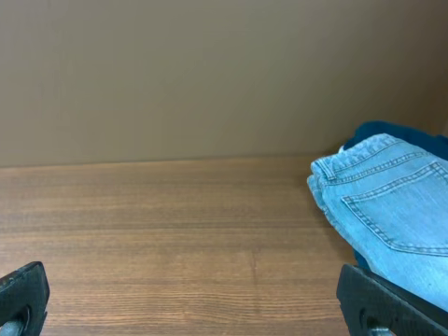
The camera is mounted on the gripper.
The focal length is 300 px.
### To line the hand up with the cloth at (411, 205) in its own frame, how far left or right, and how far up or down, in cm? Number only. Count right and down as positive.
(27, 13)

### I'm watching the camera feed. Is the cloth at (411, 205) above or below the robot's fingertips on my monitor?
above

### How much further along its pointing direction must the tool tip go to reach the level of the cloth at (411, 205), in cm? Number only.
26

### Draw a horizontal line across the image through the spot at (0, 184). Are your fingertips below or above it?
below

